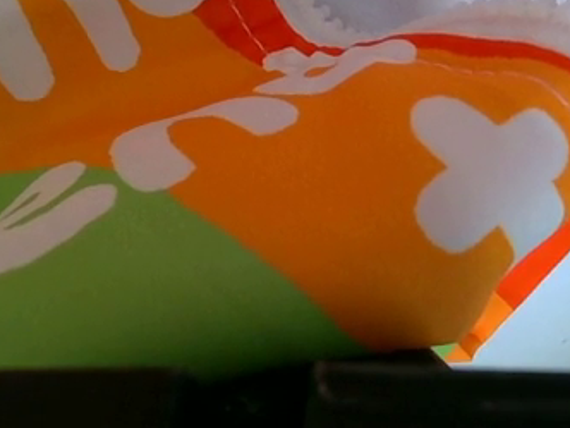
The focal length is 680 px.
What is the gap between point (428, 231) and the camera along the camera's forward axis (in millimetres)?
89

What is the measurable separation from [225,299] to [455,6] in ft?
0.294

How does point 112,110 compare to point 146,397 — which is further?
point 112,110

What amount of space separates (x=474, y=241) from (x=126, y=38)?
0.068m

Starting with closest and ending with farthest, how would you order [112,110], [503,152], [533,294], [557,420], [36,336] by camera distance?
[557,420], [36,336], [503,152], [112,110], [533,294]

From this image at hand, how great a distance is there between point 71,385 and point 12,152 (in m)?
0.089

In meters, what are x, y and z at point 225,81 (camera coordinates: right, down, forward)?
(-0.011, -0.024, 0.124)

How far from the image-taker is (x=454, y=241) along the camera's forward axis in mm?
91

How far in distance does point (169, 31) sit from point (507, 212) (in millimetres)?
66

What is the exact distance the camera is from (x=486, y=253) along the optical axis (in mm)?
95

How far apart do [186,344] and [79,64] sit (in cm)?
5.9

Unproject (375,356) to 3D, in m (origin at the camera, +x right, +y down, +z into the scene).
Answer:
(0.011, 0.018, 0.084)

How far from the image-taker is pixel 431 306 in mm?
90

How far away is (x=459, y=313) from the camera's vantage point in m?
0.093

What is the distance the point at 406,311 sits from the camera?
0.290 feet

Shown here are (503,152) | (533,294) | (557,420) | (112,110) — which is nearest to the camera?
(557,420)

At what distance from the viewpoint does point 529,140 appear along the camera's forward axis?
0.334 ft

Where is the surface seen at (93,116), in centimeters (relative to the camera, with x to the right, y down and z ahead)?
(-3.2, -1.7, 11.8)

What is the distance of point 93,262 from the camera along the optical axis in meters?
0.082

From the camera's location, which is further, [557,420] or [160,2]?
[160,2]

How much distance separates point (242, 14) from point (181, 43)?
0.040 ft

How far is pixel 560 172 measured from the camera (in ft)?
0.347

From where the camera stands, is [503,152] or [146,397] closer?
[146,397]
